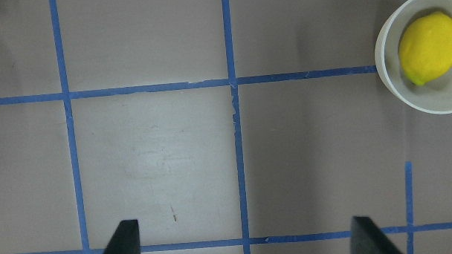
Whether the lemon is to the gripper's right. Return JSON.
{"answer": true}
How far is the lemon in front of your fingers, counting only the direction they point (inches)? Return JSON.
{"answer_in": 10.9}
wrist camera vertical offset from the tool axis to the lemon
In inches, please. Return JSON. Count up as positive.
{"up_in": 4.0}
